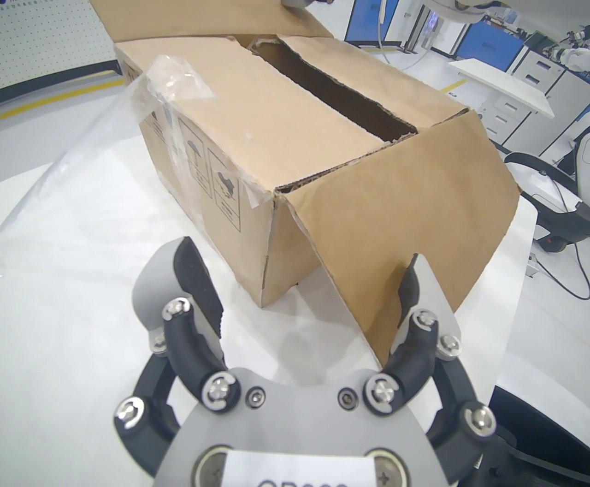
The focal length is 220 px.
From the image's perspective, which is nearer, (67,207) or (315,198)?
(315,198)

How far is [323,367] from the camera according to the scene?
20.8 cm

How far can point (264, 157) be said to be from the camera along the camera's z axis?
13.1 centimetres

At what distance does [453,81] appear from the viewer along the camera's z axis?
3.825 metres

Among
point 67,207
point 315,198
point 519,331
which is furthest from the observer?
point 519,331

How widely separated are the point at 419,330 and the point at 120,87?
232.6 centimetres

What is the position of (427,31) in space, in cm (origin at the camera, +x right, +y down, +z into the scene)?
(303.6, -513.5, 486.5)

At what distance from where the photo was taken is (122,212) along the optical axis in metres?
0.265

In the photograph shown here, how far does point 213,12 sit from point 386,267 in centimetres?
34.9

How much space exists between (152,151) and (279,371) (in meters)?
0.281

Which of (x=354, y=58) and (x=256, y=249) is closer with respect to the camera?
(x=256, y=249)

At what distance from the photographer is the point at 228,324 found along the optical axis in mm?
215

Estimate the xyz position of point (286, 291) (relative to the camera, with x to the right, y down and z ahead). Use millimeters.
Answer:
(-16, 54, 248)

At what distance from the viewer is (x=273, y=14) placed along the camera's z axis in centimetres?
28.5

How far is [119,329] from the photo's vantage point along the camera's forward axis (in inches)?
7.63

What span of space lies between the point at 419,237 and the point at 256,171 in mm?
125

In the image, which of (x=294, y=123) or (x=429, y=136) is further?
(x=429, y=136)

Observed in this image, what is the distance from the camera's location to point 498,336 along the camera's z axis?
267 mm

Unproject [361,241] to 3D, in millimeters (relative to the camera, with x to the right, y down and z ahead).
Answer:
(36, -1, 132)

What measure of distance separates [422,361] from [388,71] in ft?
1.081

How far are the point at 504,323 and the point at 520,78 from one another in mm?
2907

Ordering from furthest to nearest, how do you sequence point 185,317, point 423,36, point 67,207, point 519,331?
point 423,36 → point 519,331 → point 67,207 → point 185,317

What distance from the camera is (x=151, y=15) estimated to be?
0.207 metres
